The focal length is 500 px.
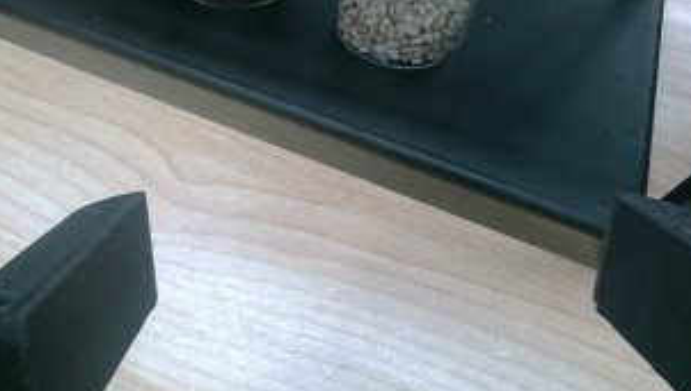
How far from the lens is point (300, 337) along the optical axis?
0.575 feet

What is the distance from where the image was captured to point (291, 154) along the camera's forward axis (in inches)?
8.48

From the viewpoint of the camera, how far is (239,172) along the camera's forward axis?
0.684 feet

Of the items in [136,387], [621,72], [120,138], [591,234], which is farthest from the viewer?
[621,72]

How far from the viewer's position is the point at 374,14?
0.212 metres

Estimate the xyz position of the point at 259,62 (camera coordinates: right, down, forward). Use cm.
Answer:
(-3.9, -6.1, 22.5)

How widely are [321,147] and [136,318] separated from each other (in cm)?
14.0

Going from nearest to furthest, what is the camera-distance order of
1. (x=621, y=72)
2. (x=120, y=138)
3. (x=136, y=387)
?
1. (x=136, y=387)
2. (x=120, y=138)
3. (x=621, y=72)

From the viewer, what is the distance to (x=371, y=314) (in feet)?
0.595

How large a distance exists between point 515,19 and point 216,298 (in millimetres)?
198

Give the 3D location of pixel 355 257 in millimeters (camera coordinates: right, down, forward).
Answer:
(4, 24, 192)

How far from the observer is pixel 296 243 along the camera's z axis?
0.636 ft

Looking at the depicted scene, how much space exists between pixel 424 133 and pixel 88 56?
167mm

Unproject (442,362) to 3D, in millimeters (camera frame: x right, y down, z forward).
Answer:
(33, 57, 174)

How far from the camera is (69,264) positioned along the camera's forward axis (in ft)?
0.225

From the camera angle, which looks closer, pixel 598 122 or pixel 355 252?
pixel 355 252

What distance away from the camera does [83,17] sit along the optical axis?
0.764ft

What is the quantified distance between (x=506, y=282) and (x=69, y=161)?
18.5cm

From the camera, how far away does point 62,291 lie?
6.6 cm

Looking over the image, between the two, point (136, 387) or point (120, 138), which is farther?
point (120, 138)

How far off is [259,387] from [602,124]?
0.178 metres

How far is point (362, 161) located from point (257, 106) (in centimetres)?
5.1

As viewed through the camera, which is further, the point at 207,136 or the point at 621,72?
the point at 621,72
